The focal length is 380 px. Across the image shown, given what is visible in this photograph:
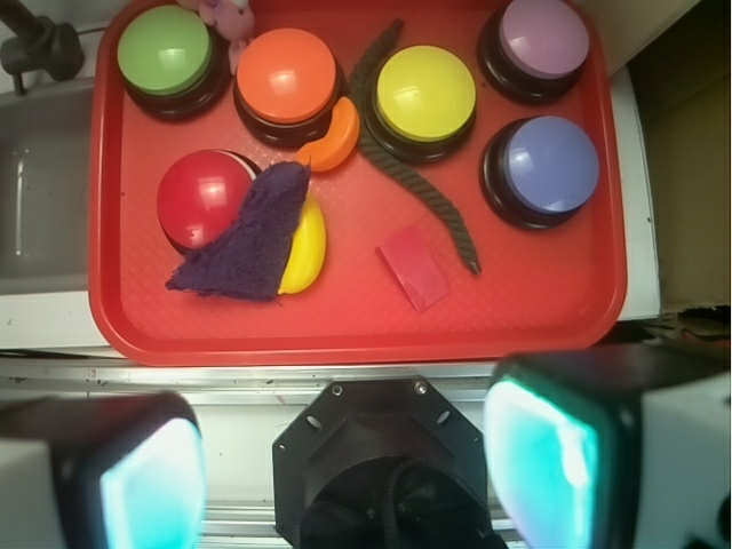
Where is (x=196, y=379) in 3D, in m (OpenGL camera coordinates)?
(-0.116, -0.076, -0.286)

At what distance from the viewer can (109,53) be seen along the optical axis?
28.6 centimetres

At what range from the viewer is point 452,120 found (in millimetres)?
265

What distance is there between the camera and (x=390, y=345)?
0.929 feet

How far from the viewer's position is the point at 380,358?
28.2 cm

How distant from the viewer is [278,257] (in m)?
0.267

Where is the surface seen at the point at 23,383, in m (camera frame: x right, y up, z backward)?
(-0.267, -0.085, -0.287)

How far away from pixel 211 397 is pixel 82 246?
0.525ft

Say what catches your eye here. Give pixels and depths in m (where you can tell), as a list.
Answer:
- purple cloth (245, 244): 0.249 m
- red button (204, 198): 0.253 m
- red tray (343, 337): 0.289 m
- red wedge block (414, 264): 0.279 m
- dark rope (429, 189)

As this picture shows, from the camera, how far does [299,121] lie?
0.270m

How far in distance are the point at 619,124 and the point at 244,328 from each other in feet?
1.172

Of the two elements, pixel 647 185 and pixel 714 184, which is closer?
pixel 714 184

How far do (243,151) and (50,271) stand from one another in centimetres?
18.5

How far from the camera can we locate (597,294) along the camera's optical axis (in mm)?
290

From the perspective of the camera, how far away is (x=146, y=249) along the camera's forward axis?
290 millimetres

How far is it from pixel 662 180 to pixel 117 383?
475 mm
